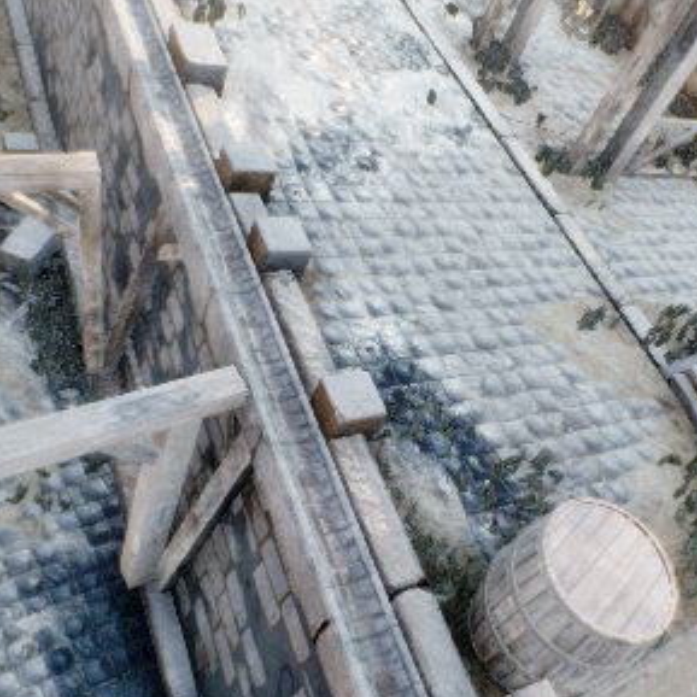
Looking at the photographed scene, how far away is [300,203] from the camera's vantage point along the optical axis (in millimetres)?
7620

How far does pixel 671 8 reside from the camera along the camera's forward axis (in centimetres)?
792

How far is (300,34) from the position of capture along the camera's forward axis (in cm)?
972

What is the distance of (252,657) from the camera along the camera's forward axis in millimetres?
6451

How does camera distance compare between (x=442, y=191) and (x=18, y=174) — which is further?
(x=442, y=191)

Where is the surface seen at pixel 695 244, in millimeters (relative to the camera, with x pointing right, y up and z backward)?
(4502, 1344, -9523)

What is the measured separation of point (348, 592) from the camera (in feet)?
17.0

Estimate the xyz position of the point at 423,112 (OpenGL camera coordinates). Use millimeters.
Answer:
(970, 2933, -9472)

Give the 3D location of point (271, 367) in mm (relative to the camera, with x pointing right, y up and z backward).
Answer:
(-574, -146, -6188)

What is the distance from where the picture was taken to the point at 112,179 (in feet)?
31.1

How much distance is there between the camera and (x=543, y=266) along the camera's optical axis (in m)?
8.20

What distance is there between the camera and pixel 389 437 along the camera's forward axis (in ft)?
20.1

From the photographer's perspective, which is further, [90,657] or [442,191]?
[442,191]

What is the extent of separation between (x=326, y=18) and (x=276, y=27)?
934 millimetres

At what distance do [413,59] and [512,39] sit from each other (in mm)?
1796

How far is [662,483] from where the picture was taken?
6675mm

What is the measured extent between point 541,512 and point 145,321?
15.5 ft

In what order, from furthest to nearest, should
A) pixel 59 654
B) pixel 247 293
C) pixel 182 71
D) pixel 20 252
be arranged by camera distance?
pixel 20 252 → pixel 182 71 → pixel 59 654 → pixel 247 293

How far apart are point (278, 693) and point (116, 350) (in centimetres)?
444

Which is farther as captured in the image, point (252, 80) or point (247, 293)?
point (252, 80)

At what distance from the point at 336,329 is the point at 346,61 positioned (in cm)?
453

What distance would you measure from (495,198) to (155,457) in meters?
4.88

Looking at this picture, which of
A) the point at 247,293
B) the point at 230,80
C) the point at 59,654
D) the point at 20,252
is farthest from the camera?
the point at 20,252
